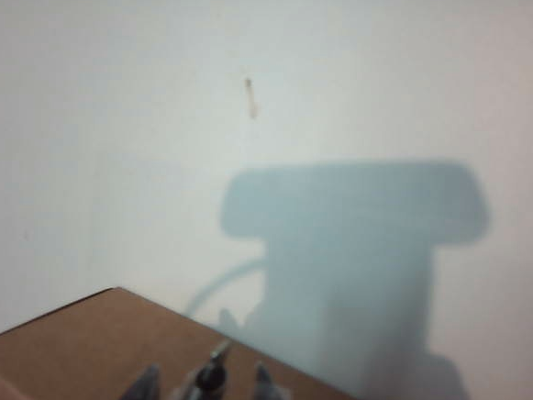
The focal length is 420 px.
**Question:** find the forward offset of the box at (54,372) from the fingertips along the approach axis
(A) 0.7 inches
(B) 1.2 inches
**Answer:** (A)

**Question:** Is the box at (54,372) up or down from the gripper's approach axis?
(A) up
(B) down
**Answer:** (B)

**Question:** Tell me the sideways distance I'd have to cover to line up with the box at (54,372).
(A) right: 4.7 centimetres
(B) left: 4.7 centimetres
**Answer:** (B)

